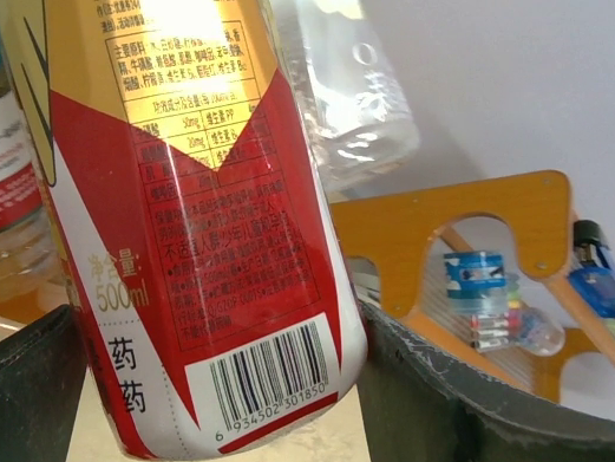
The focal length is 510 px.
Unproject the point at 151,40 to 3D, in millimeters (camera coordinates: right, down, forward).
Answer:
(-31, -38, 99)

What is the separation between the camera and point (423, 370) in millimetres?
97

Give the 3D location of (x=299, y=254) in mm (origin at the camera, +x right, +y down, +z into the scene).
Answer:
(-2, 5, 111)

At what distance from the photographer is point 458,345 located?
0.63 m

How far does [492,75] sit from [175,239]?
48.2cm

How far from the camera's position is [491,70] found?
0.51 meters

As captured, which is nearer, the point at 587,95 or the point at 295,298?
the point at 295,298

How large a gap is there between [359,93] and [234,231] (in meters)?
0.09

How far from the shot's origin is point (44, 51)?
97mm

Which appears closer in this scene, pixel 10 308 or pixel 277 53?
pixel 277 53

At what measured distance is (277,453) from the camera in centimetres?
60.5

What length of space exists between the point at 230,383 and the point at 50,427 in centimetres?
4.3

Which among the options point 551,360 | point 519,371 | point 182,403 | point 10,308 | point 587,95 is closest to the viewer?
point 182,403

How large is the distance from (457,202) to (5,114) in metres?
0.47

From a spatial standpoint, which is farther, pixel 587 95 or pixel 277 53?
pixel 587 95

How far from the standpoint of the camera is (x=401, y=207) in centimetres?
59.6

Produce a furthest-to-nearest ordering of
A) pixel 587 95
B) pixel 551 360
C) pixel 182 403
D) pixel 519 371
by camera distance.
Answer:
1. pixel 551 360
2. pixel 519 371
3. pixel 587 95
4. pixel 182 403

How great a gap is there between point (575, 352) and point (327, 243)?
0.89 metres

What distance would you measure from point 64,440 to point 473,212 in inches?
19.06

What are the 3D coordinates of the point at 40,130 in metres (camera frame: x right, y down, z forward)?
(-0.056, -0.021, 0.100)

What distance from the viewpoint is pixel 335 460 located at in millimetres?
687

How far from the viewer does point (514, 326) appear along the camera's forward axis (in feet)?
2.46

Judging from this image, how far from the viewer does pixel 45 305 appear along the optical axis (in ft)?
0.62
